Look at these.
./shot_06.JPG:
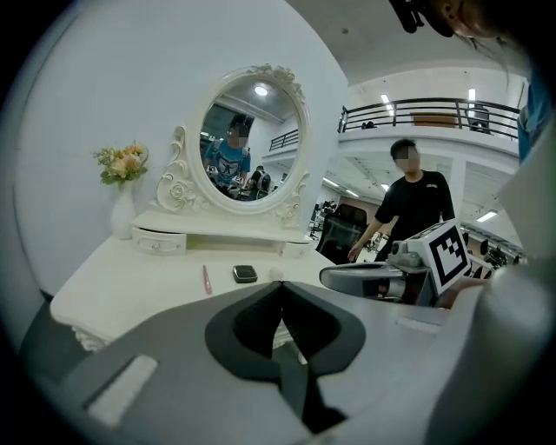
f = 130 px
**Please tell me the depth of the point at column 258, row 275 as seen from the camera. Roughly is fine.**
Approximately 41 cm.

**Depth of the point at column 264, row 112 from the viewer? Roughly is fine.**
Roughly 48 cm from the viewpoint.

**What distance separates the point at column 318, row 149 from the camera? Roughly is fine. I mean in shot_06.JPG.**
Depth: 66 cm.

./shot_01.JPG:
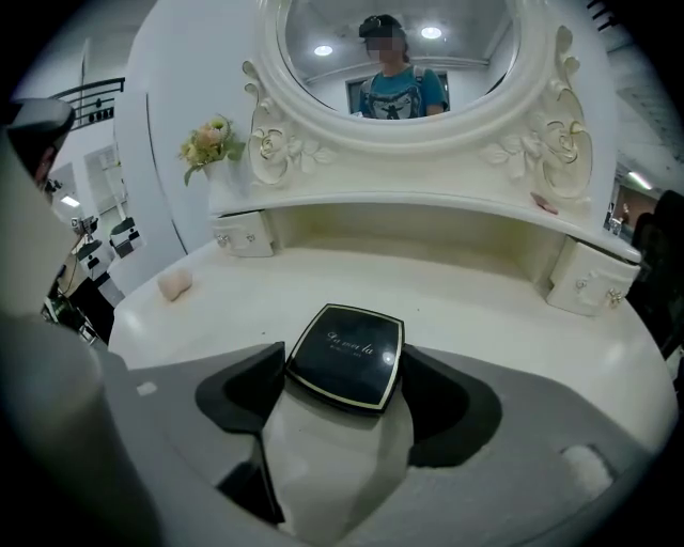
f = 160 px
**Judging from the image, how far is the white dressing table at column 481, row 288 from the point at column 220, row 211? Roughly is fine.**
41 cm or so.

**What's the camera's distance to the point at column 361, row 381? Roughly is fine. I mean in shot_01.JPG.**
Approximately 8 cm.

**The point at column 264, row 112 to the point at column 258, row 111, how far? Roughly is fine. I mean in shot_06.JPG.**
About 3 cm, straight-line.

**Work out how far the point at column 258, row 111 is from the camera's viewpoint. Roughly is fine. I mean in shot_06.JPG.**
The point at column 258, row 111 sits about 47 cm away.

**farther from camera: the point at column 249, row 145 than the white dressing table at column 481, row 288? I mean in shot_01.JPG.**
Yes

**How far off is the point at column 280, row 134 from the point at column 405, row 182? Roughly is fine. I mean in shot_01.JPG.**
My estimate is 25 cm.

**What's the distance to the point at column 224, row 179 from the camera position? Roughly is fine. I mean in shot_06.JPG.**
Close to 50 cm.

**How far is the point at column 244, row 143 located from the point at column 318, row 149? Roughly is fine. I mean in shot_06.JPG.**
Roughly 41 cm in a straight line.

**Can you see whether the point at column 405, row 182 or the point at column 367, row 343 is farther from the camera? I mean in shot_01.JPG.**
Farther: the point at column 405, row 182

